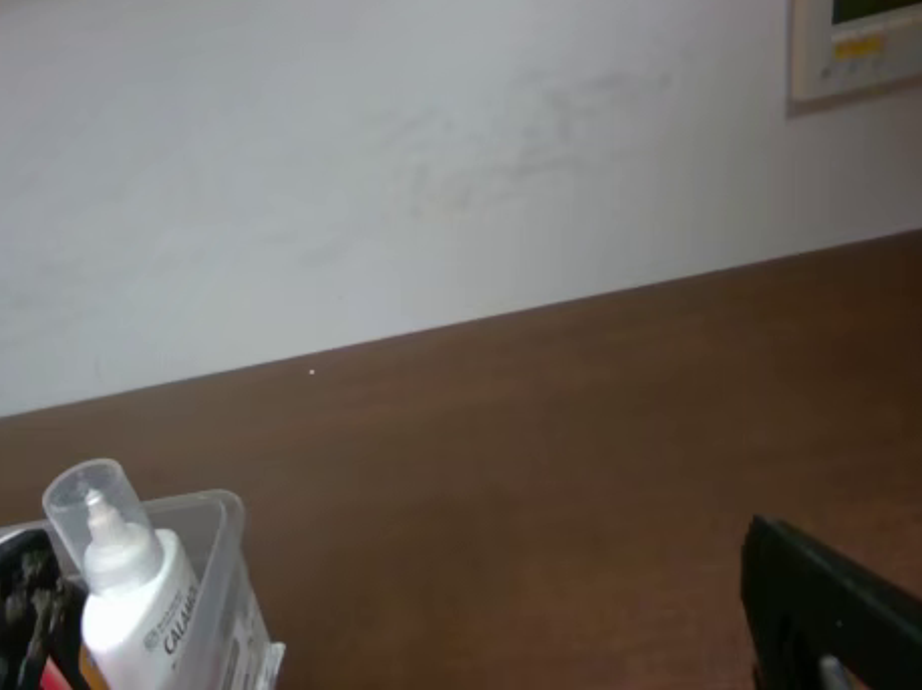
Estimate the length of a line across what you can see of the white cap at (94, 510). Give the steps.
Real size ≈ 5.1 cm
Edge pixels: (72, 470), (136, 586)
Apparent size = sqrt((136 - 72)^2 + (586 - 470)^2) = 132 px
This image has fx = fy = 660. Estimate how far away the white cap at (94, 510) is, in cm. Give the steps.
Distance from the camera = focal length * real size / apparent size = 660 * 5.1 / 132 = 25.5 cm
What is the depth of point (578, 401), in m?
0.476
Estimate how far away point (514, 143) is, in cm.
59.0
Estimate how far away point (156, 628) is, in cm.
24.8
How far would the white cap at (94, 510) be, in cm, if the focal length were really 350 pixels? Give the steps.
Distance from the camera = focal length * real size / apparent size = 350 * 5.1 / 132 = 13.5 cm
